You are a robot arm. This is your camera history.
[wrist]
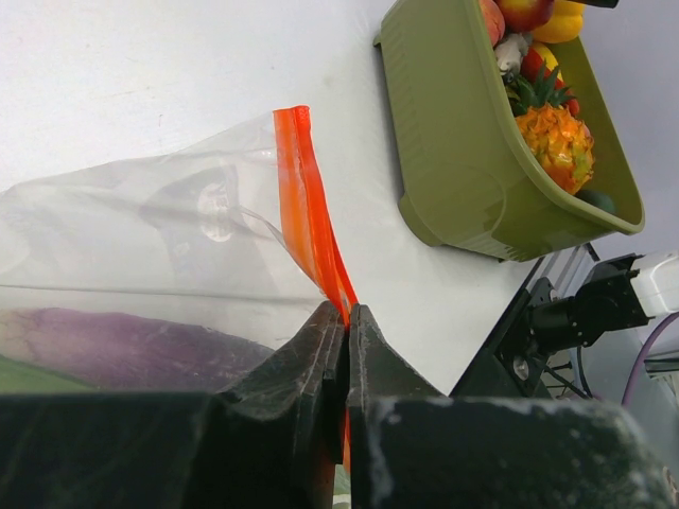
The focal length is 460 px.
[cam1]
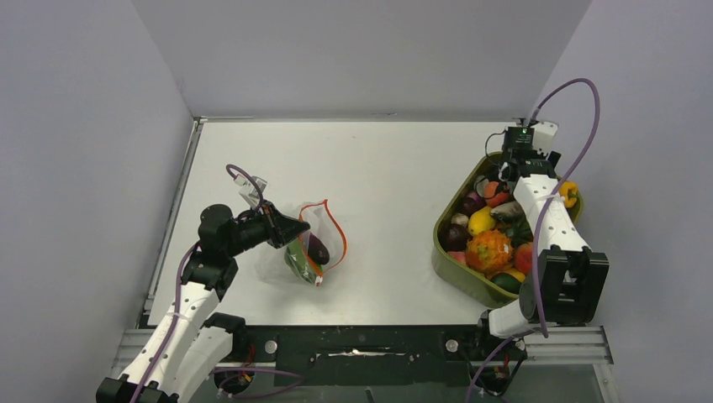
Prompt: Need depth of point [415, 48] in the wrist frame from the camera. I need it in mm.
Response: About 517 mm

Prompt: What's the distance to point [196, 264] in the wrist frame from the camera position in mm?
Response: About 350 mm

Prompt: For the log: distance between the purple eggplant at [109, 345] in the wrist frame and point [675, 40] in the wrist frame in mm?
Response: About 801 mm

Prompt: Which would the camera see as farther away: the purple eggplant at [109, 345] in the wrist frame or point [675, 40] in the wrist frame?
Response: Point [675, 40] in the wrist frame

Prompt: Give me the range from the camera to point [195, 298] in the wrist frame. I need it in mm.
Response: About 340 mm

